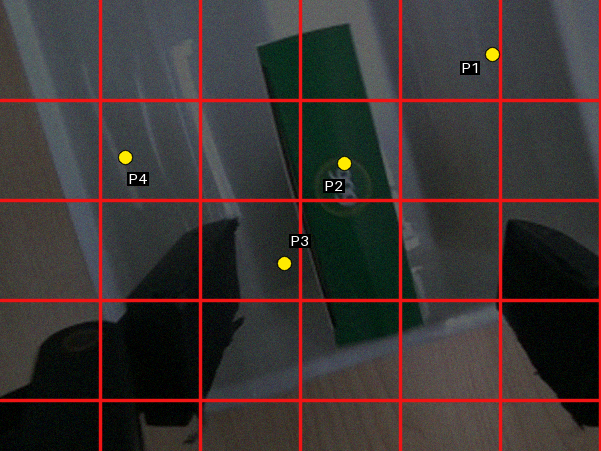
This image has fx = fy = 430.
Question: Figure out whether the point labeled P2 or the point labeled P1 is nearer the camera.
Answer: The point labeled P2.

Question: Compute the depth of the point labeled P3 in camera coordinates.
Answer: 269 mm.

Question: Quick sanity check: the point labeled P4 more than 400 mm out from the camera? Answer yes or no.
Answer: No.

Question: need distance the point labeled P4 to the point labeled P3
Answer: 115 mm.

